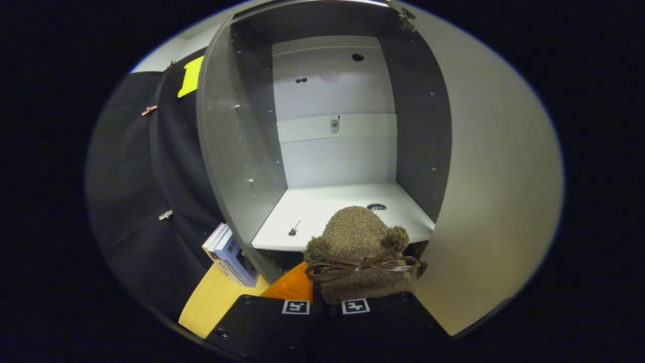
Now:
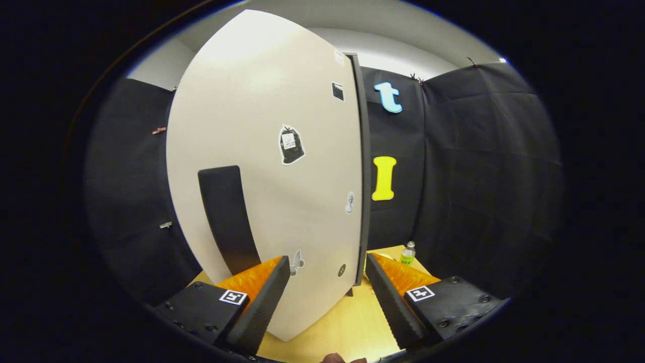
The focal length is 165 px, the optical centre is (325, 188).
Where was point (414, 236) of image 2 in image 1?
hidden
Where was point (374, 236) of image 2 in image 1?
hidden
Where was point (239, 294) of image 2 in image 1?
on the gripper
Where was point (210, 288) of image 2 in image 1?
on the gripper
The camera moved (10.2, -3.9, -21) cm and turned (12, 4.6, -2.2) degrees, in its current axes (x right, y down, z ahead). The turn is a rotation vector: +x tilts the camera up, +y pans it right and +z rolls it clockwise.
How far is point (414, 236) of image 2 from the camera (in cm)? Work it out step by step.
Same point in image 1: hidden, so can't triangulate
Depth ≈ 112.6 cm
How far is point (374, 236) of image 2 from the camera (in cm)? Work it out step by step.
Same point in image 1: hidden, so can't triangulate
Depth ≈ 105.8 cm
